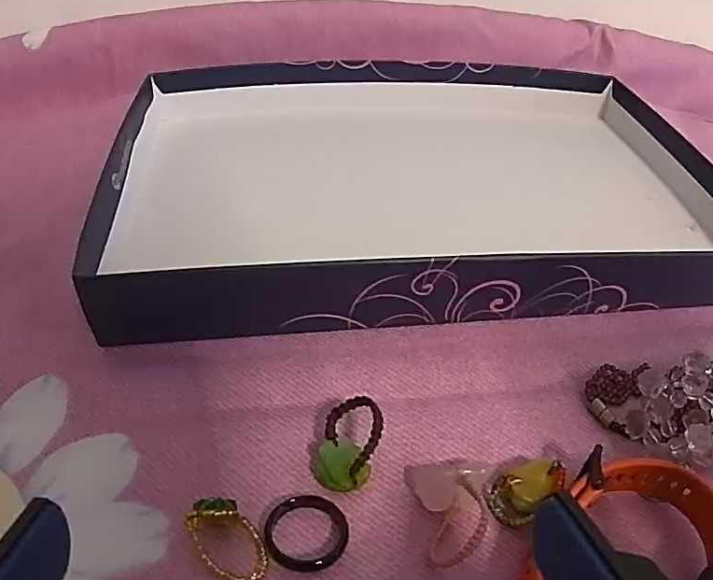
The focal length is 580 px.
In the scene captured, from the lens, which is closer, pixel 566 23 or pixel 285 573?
pixel 285 573

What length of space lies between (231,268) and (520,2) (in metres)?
0.363

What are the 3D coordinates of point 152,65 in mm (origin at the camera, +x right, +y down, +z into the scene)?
(-144, -166, 376)

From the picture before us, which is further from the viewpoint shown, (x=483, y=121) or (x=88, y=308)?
(x=483, y=121)

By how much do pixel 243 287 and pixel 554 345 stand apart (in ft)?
0.369

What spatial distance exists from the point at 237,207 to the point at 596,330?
160 mm

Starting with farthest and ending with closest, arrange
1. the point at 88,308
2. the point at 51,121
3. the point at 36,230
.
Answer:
the point at 51,121 > the point at 36,230 > the point at 88,308

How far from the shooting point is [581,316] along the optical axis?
21.3cm

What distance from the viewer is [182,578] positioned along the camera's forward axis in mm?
130

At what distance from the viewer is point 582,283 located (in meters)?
0.200

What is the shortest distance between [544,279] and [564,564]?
0.122 meters

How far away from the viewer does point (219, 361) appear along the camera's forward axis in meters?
0.186

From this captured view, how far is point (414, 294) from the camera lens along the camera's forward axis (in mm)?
192

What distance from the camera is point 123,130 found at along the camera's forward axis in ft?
0.819

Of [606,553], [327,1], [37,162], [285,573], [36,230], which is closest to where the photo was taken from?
[606,553]

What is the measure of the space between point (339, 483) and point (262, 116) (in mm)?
233

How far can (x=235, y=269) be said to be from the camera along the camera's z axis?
6.84 inches

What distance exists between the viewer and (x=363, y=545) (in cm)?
14.2

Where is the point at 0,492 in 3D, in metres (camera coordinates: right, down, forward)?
(-0.106, 0.060, 0.140)

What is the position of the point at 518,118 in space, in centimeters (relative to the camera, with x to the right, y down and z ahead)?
(10.4, -10.9, 34.3)

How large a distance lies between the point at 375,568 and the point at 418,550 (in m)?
0.013

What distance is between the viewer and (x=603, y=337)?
0.205 meters

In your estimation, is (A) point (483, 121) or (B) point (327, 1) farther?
(B) point (327, 1)
